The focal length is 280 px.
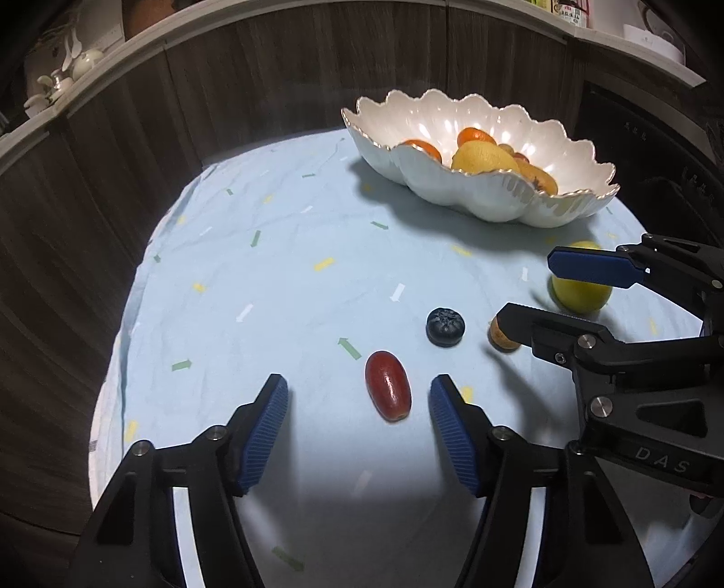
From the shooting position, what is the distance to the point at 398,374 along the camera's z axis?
0.124 m

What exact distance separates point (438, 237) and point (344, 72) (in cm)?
49.3

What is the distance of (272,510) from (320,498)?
0.078 feet

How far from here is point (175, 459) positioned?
6.1 centimetres

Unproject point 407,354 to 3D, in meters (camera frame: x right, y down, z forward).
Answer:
(0.026, 0.025, 0.144)

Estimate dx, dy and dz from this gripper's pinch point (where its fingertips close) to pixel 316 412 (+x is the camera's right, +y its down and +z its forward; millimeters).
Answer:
(-20, 16, -5)

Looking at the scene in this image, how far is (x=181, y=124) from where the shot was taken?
428 mm

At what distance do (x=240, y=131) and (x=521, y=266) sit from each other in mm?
613

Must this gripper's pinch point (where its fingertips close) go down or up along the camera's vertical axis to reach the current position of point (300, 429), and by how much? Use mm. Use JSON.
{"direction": "down", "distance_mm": 23}

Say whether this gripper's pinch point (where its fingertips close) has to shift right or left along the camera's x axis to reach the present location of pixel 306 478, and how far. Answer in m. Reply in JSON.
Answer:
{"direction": "left", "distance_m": 0.023}

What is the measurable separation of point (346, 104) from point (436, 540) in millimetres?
675

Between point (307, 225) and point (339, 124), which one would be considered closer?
point (307, 225)

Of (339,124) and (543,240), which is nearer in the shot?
(543,240)

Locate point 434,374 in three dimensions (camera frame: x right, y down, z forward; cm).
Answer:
(3.9, 3.4, 13.6)

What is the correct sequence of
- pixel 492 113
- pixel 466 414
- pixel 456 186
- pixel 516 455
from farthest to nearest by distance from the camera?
pixel 492 113
pixel 456 186
pixel 466 414
pixel 516 455

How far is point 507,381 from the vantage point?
0.129m

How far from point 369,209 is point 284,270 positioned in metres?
0.094

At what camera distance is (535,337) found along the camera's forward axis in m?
0.093

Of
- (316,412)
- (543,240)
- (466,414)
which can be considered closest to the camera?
(466,414)

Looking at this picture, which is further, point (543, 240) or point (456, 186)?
point (543, 240)

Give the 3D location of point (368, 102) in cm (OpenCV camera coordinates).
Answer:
(1.1, -24.0, 26.1)

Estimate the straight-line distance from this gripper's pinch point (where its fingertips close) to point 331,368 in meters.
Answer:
0.017

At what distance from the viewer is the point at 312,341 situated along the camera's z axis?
151 millimetres

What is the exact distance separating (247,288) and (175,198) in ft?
2.075

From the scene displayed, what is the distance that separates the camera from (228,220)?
22.8 centimetres

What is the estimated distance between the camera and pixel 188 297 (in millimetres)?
174

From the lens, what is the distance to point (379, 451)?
0.114 metres
